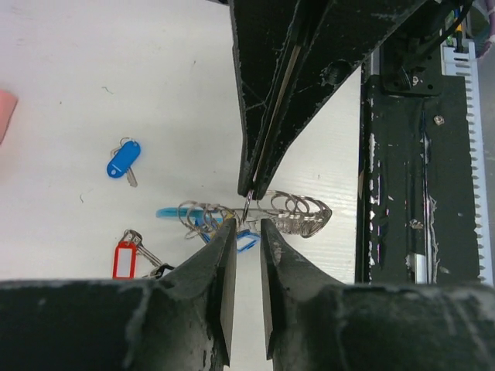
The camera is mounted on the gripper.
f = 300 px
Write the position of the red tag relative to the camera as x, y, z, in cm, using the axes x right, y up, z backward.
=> (-13.3, -7.0, -31.7)
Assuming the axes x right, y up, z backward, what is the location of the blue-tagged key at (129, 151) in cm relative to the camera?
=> (-13.9, 3.8, -34.0)
